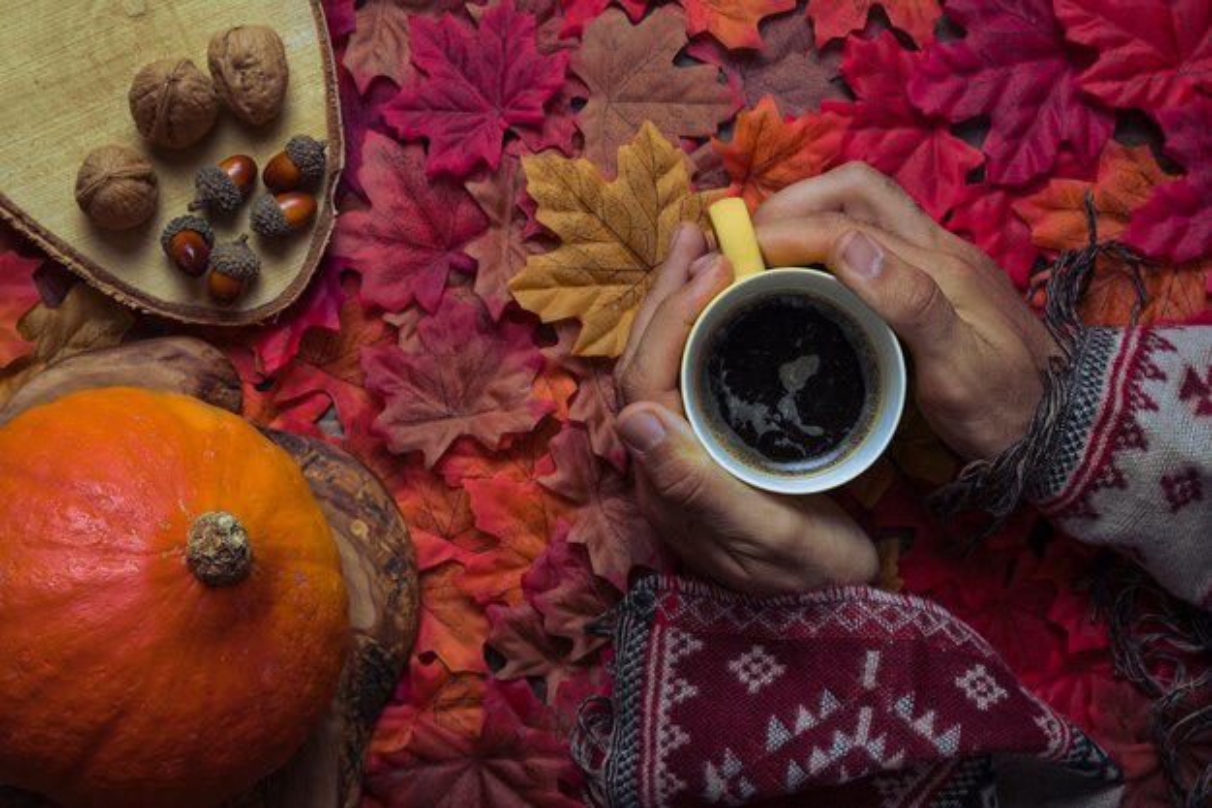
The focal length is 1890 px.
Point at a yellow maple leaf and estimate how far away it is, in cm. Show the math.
Position in the image: (605, 237)
Endpoints: (574, 353), (657, 130)
Size in pixels = sqrt((657 - 574)**2 + (353 - 130)**2) = 238 px
Physical size ~ 9.7 cm
Distance from the camera = focal length * physical size / size in pixels = 1890 * 9.7 / 238 = 77.0 cm
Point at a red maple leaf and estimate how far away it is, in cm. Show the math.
Position in the image: (454, 380)
Endpoints: (372, 392), (541, 363)
Size in pixels = sqrt((541 - 372)**2 + (392 - 363)**2) = 171 px
Physical size ~ 7.0 cm
Distance from the camera = focal length * physical size / size in pixels = 1890 * 7.0 / 171 = 77.4 cm
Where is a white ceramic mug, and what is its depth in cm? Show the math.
Position in the image: (792, 372)
Endpoints: (723, 202), (835, 485)
Size in pixels = sqrt((835 - 723)**2 + (485 - 202)**2) = 304 px
Physical size ~ 11.0 cm
Distance from the camera = focal length * physical size / size in pixels = 1890 * 11.0 / 304 = 68.4 cm
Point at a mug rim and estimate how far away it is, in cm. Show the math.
Position in the image: (883, 365)
Endpoints: (736, 281), (862, 471)
Size in pixels = sqrt((862 - 736)**2 + (471 - 281)**2) = 228 px
Physical size ~ 8.2 cm
Distance from the camera = focal length * physical size / size in pixels = 1890 * 8.2 / 228 = 68.0 cm
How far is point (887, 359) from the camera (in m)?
0.683
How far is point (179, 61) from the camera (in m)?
0.751
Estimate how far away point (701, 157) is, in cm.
78.9
